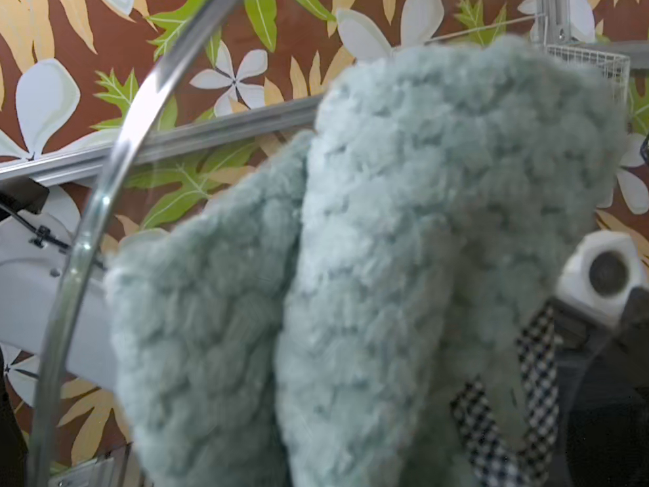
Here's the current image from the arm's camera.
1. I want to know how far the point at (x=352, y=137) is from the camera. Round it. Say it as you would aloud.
seven centimetres
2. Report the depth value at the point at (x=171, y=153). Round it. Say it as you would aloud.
fifty-five centimetres
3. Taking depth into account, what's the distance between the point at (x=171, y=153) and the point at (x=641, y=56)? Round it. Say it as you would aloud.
sixty centimetres
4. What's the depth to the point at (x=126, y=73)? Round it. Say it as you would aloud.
fifty-three centimetres
